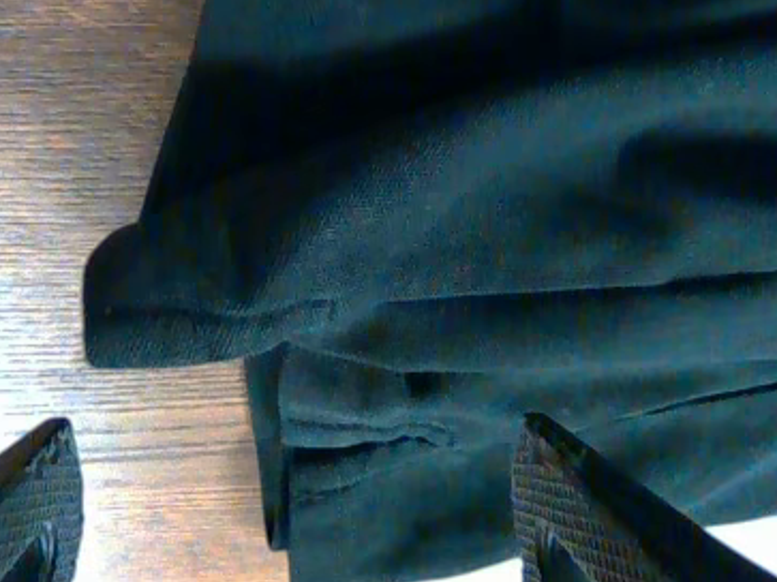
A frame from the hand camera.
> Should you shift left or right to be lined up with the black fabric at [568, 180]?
right
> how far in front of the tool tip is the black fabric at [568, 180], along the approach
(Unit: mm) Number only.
75
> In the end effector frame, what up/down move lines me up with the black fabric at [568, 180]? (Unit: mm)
7 up
